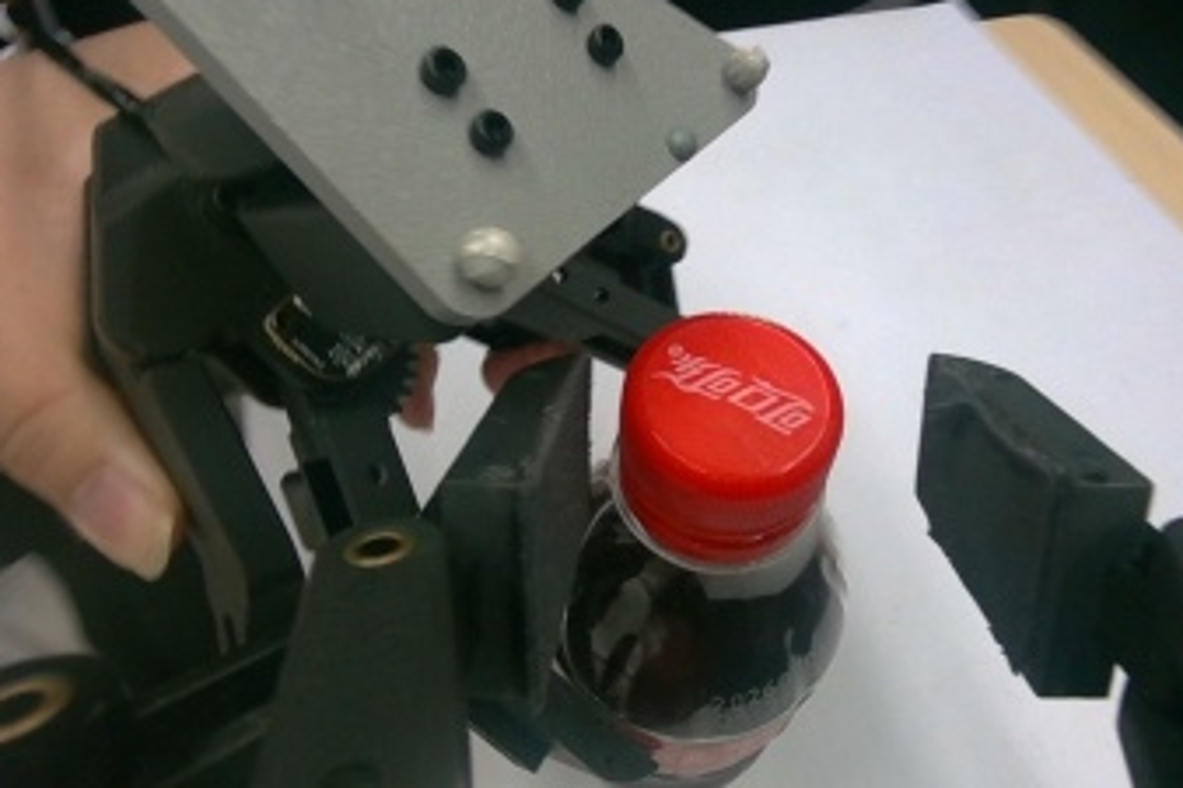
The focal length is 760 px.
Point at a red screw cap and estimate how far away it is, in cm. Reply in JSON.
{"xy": [729, 425], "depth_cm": 8.6}
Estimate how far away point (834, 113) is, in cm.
46.5
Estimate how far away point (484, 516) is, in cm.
8.2
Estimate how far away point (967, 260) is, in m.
0.402
